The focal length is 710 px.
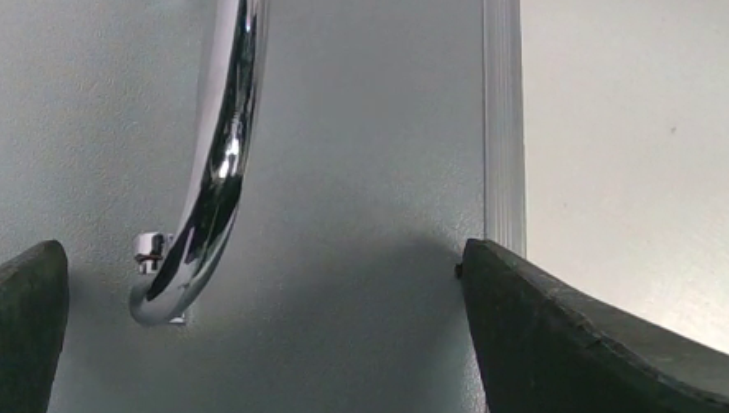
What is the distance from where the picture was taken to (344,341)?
0.487ft

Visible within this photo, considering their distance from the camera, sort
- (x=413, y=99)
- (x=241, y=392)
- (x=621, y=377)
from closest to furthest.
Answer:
1. (x=621, y=377)
2. (x=241, y=392)
3. (x=413, y=99)

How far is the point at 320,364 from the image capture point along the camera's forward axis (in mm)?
147

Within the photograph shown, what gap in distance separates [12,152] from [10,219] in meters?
0.01

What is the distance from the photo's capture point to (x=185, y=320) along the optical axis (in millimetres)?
145

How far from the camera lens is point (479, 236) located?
0.516 ft

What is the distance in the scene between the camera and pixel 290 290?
0.493 feet

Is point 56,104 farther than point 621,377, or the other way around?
point 56,104

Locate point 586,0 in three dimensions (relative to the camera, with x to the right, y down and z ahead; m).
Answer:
(0.108, -0.102, 0.361)

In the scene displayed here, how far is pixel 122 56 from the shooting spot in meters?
0.16

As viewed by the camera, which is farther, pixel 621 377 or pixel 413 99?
pixel 413 99

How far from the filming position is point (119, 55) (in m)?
0.16

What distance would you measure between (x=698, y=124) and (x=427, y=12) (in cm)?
22.9

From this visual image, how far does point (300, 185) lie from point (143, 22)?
0.175ft

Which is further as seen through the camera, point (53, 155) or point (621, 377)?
point (53, 155)

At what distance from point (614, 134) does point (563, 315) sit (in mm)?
259

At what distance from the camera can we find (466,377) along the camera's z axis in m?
0.15

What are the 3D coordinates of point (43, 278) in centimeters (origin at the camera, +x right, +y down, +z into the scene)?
(-6.0, 1.4, 12.7)

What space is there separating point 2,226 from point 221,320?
5.1cm

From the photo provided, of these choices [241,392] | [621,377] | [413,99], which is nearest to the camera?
[621,377]

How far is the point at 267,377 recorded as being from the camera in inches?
5.70

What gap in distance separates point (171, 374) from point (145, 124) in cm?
5.5

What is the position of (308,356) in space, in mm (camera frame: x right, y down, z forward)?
(-12, 31, 147)
